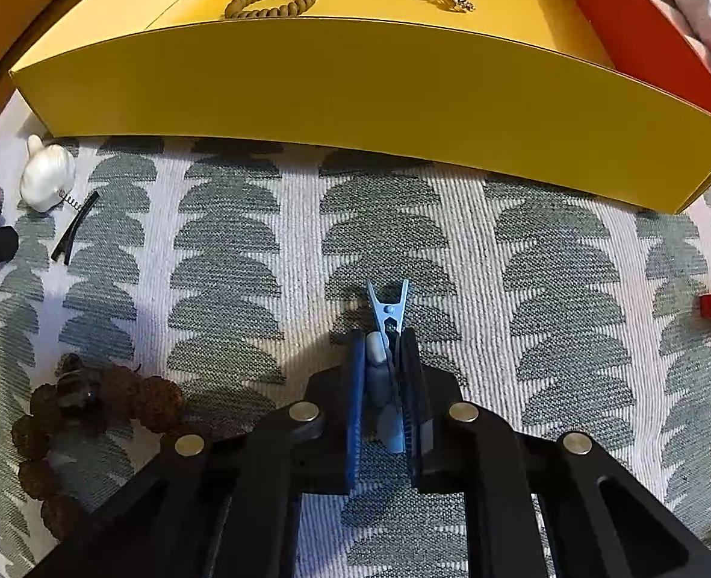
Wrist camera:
The distance between the lens and the blue hair clip at (386, 318) is 12.0 cm.
From the surface at (252, 493) to the blue hair clip at (386, 318) it is 7.3 cm.
The surface at (174, 12) lies at a distance from the surface at (342, 130) of about 20.9 cm.
Of the pair the surface at (95, 241) and the surface at (252, 493), the one farther out is the surface at (95, 241).
The camera is separated from the surface at (174, 12) by 19.4 cm.
The surface at (468, 288) and the surface at (627, 407) sit about 7.9 cm from each other.
The depth of the surface at (342, 130) is 12.1 cm.
